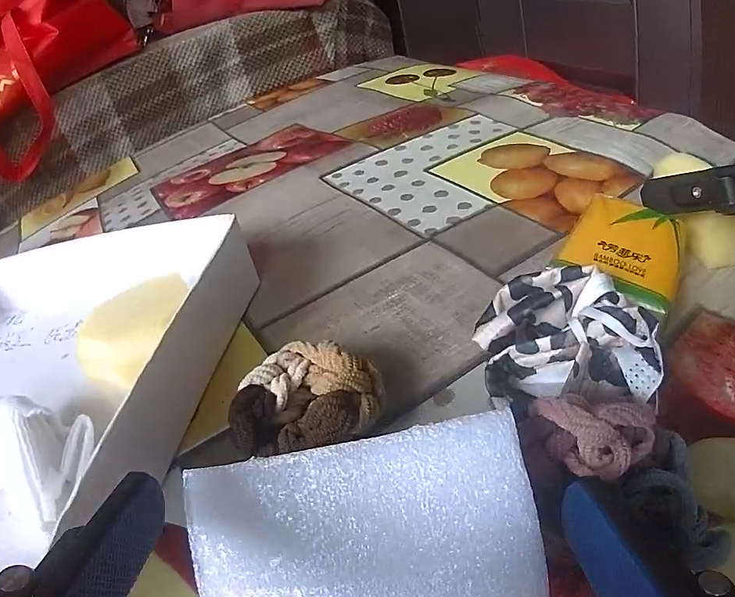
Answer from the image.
Of the point at (342, 201) and the point at (323, 66), is the latter farther from the camera? Format: JSON
=> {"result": true}
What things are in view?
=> White box, foam sheet, braided bundles, yellow packet, patterned cloth, red bag
So is the point at (147, 478) further from the camera than 2 inches, would you say? Format: JSON
=> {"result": true}
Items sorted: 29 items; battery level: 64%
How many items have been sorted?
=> 29 items have been sorted.
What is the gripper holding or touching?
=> The gripper doesn't clearly hold anything, though a white foam sheet is between its jaws.
In this picture, how far from the camera is the white rectangular foam sheet @ (363, 532) (inches)? No need to be exact. Format: JSON
=> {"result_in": 4}
distance from camera to the open white cardboard box @ (180, 346) (inches)? No need to be exact. Format: JSON
=> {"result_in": 7}
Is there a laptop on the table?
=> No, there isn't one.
